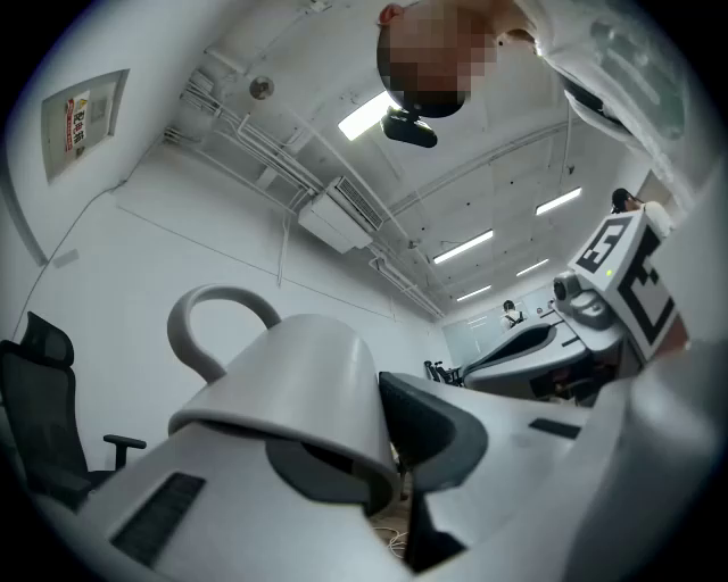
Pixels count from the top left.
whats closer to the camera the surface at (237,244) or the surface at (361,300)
surface at (237,244)
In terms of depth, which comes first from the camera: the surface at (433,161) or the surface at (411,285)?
surface at (433,161)
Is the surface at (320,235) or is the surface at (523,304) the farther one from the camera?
surface at (523,304)
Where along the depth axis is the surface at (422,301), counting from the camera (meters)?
4.67
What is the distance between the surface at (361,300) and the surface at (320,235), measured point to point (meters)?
1.24
